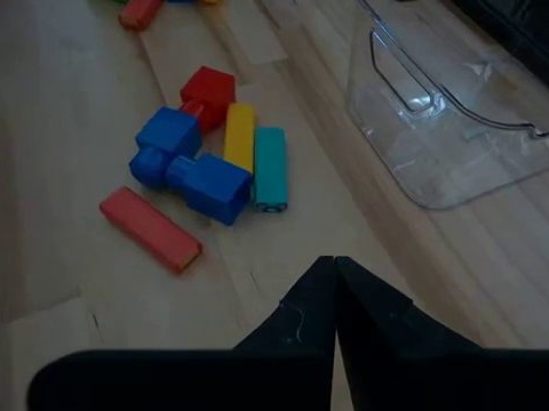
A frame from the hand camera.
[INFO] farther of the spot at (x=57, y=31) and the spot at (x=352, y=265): spot at (x=57, y=31)
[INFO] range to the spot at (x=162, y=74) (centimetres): 36.4
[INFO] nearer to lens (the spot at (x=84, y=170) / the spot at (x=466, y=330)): spot at (x=466, y=330)
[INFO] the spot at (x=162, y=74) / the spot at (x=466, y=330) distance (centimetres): 33.9
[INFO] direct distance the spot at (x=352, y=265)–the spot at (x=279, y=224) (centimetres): 18.7
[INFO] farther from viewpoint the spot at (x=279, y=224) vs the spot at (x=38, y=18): spot at (x=38, y=18)
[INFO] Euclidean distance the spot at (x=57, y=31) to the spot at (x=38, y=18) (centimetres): 3.2
